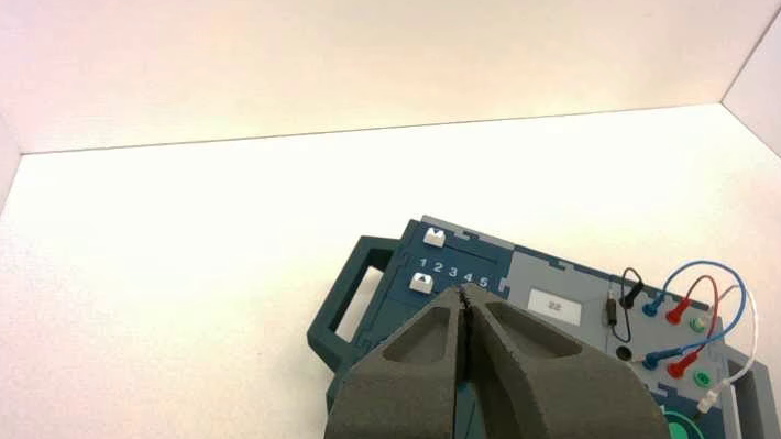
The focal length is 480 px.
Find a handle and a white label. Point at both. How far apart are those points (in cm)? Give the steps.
Handle: pixel (374, 249), depth ≈ 47.4 cm
White label: pixel (552, 306), depth ≈ 44.9 cm
Difference across the image ≈ 17.9 cm
Depth difference = 47.4 - 44.9 = 2.5 cm
Total distance = sqrt(difference across the image^2 + depth difference^2) = sqrt(17.9^2 + 2.5^2) = 18.1 cm
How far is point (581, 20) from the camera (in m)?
0.70
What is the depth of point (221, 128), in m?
0.66
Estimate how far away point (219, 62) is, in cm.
59.6
